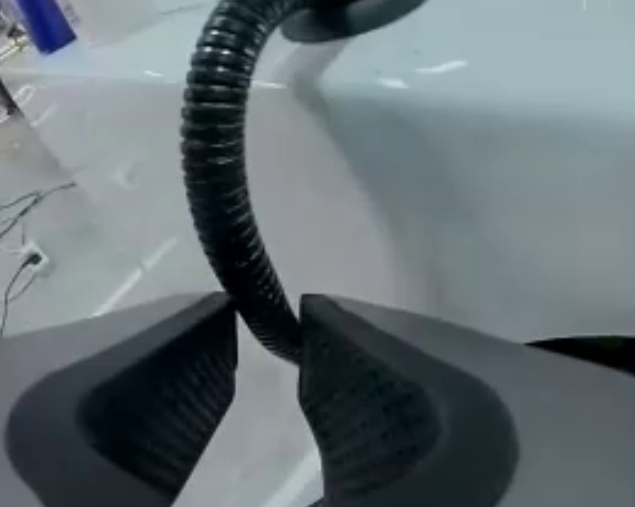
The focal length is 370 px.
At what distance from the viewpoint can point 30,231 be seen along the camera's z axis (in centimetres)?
117.4

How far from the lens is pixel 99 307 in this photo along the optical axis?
86.4 cm

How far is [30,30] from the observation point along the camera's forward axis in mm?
228

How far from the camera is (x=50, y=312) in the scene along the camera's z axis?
2.926 ft

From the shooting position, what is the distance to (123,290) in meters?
0.881

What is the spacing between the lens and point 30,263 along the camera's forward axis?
3.338 feet

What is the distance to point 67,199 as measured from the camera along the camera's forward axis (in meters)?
1.248

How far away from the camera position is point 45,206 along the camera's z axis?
1.260m
